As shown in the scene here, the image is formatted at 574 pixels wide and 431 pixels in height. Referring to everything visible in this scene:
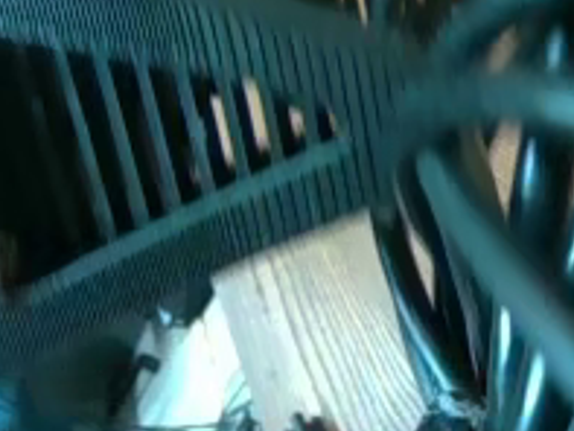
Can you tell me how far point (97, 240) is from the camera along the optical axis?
133 mm

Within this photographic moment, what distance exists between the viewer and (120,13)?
10.8 cm

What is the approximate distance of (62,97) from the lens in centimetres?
12.4

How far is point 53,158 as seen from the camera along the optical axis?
0.127 metres

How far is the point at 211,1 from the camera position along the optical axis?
106mm

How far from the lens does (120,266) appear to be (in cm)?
12.4

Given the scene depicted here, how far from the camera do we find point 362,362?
65.2 cm

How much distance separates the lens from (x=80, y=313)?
0.127 meters

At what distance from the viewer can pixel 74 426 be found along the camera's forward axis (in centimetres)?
228.5
